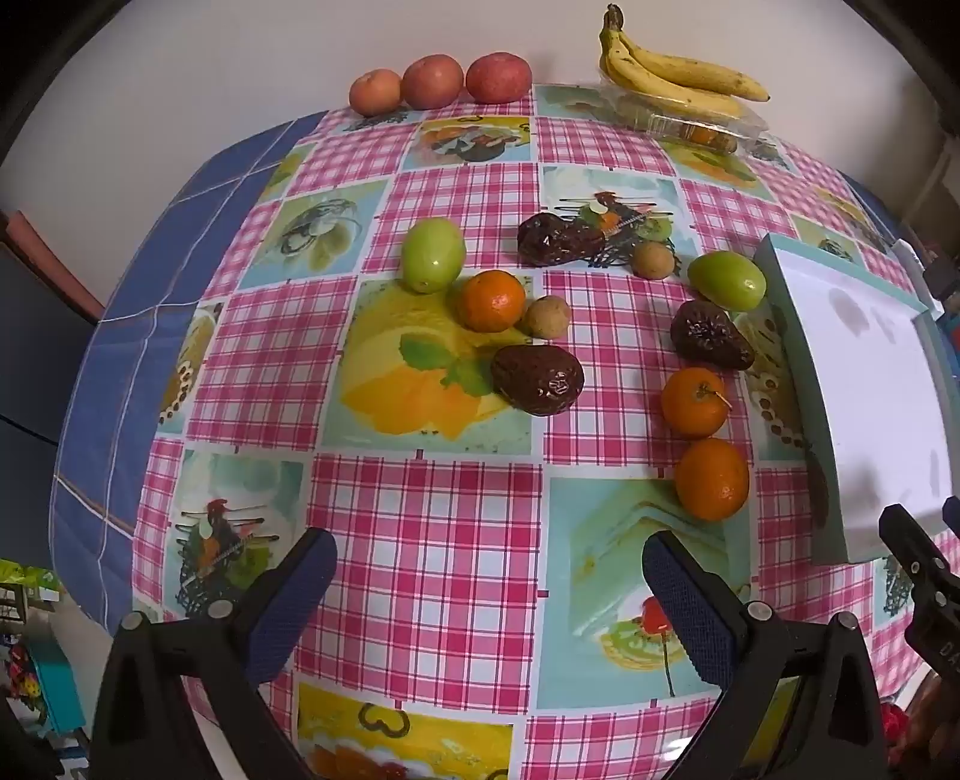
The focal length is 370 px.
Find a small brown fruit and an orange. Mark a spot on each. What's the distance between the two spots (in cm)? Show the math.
Small brown fruit: at (548, 315), depth ~ 18.6 cm
Orange: at (711, 477), depth ~ 14.0 cm
Difference in the image plane ~ 10.5 cm
Depth difference = 18.6 - 14.0 = 4.6 cm
Total distance = sqrt(difference in the image plane**2 + depth difference**2) = sqrt(10.5**2 + 4.6**2) = 11.5 cm
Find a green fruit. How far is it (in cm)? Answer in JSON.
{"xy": [435, 250], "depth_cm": 19.1}
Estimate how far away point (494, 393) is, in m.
0.19
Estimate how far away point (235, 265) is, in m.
0.26
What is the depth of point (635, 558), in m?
0.16
